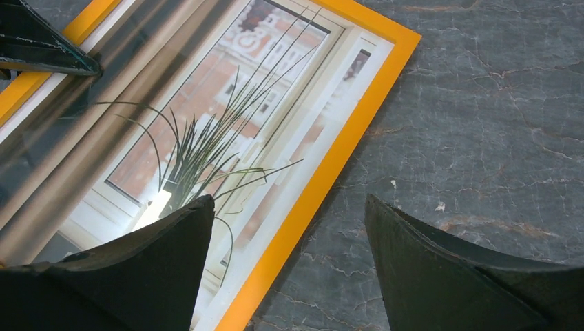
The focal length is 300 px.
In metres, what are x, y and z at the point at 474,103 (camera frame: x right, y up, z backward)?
(0.192, 0.066, -0.308)

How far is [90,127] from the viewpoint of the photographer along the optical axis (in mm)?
319

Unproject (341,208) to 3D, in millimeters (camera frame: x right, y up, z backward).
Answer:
(49, -40, -286)

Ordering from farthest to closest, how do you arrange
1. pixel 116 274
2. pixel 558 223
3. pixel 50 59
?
pixel 50 59, pixel 558 223, pixel 116 274

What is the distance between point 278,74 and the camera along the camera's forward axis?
12.74 inches

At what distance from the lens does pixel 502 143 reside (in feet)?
0.960

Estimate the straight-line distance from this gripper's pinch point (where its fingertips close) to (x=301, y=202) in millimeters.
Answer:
130

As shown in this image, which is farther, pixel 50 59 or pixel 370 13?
pixel 370 13

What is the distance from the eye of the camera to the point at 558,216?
26.8cm

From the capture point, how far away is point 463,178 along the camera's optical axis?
0.938 feet

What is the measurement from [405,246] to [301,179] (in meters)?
0.192

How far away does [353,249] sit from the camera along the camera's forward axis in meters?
0.274

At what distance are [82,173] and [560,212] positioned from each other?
0.468 meters

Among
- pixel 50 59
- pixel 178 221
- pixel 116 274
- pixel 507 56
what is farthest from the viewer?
pixel 507 56

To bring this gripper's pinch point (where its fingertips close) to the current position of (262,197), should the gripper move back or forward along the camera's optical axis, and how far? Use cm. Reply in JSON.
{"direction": "forward", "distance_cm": 13.5}

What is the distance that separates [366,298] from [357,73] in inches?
8.76

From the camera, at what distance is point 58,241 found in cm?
29.0

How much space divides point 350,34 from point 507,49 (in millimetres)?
172

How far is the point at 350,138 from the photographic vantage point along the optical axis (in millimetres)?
292

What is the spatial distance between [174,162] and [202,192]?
46mm

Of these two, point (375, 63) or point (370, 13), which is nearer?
point (375, 63)

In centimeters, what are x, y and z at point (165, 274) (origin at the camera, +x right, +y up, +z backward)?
(-3.9, -3.4, -9.3)

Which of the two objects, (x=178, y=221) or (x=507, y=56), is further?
(x=507, y=56)

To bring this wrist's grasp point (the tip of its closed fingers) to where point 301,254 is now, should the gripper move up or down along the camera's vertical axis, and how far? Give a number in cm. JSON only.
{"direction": "down", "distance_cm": 6.4}

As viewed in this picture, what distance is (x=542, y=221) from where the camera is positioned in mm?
268

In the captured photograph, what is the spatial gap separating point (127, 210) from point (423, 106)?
0.320 metres

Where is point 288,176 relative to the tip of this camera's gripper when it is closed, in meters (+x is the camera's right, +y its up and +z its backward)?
(0.000, 0.007, -0.139)
